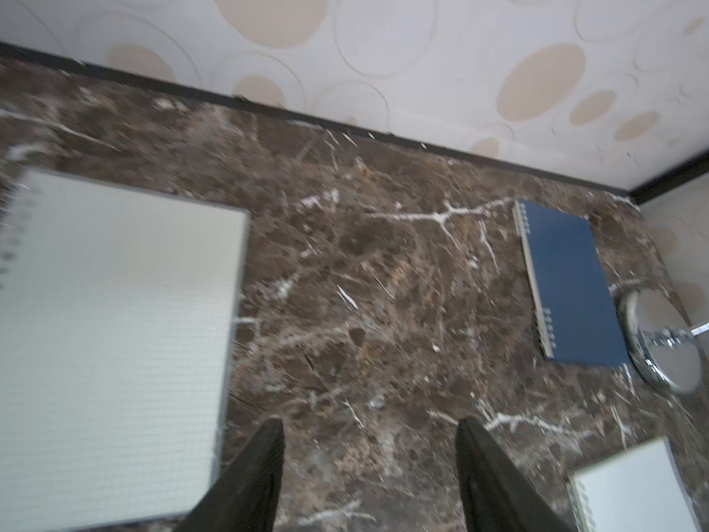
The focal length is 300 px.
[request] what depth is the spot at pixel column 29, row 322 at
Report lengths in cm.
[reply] 20.6 centimeters
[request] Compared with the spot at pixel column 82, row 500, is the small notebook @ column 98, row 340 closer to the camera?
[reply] No
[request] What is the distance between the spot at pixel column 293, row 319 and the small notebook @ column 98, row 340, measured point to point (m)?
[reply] 0.133 meters
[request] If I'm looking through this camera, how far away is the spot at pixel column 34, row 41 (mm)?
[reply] 283 millimeters
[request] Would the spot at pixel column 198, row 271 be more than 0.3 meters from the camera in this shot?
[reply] No
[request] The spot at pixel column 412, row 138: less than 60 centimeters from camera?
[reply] Yes
